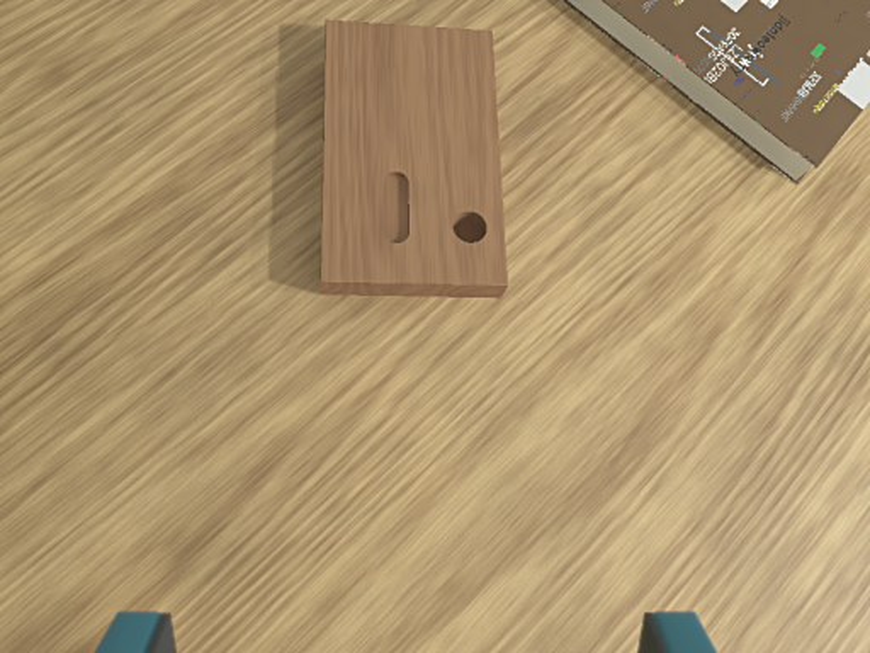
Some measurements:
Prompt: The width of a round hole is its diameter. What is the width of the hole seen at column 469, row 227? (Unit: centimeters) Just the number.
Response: 1.7

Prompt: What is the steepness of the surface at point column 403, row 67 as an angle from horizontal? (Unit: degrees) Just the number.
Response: 0

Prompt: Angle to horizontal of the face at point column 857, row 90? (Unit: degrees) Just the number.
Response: 0

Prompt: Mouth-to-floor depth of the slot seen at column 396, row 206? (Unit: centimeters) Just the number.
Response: 0.4

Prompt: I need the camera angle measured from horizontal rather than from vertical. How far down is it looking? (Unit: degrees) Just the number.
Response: 70

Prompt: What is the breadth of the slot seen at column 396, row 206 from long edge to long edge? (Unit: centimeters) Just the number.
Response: 1.2

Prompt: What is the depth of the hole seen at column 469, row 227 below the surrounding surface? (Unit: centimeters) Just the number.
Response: 1.2

